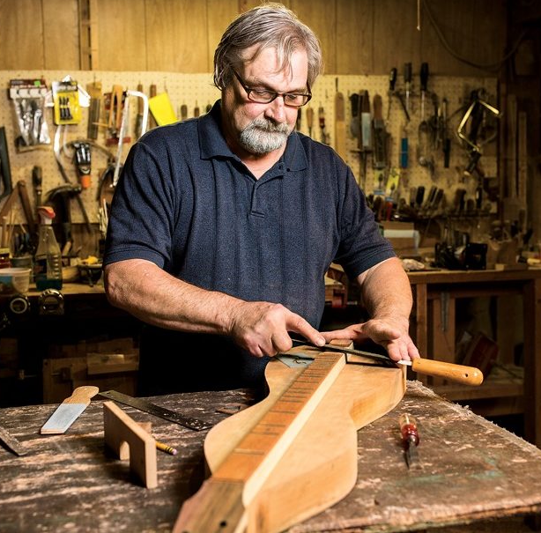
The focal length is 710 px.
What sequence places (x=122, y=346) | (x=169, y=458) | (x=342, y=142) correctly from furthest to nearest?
(x=342, y=142), (x=122, y=346), (x=169, y=458)

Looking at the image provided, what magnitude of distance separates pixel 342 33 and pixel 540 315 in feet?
6.66

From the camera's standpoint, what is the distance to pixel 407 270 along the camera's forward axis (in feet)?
11.5

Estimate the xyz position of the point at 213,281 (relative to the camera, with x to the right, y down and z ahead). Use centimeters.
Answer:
(-16, 4, 194)

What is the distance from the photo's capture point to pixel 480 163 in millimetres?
4403

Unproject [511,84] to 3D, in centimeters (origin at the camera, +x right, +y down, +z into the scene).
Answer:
(152, -115, 449)

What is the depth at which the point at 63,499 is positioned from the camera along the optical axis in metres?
1.11

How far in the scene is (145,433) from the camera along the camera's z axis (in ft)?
3.86

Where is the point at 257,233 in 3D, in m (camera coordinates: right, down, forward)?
(-0.04, -0.09, 2.00)

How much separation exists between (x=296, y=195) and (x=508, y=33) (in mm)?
3088

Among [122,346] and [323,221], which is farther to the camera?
[122,346]

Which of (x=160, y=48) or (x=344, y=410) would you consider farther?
(x=160, y=48)

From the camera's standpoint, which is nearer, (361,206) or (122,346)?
(361,206)

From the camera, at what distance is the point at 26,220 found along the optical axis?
12.8ft

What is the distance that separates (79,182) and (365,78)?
179 cm

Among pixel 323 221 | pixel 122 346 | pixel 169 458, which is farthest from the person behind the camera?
pixel 122 346

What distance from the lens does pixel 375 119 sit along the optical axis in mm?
4253

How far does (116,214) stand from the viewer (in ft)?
6.20

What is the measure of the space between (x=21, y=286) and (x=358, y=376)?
2.12m

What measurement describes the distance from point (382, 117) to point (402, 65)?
1.23 ft

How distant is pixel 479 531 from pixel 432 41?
288 centimetres

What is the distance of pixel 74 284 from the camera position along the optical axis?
3513mm

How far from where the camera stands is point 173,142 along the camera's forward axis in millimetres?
1988
